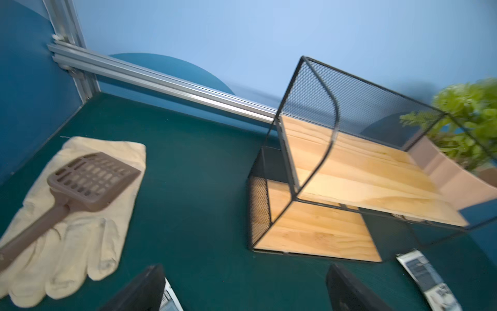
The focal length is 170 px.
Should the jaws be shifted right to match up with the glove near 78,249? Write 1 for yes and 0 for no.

0

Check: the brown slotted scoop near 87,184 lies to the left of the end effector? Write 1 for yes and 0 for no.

1

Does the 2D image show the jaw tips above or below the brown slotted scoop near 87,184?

below

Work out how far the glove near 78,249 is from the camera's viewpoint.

23cm

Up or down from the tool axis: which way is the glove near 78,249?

down

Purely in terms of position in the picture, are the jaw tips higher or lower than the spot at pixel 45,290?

higher

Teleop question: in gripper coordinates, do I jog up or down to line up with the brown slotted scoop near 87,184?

down

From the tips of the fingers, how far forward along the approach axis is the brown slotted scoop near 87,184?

16cm

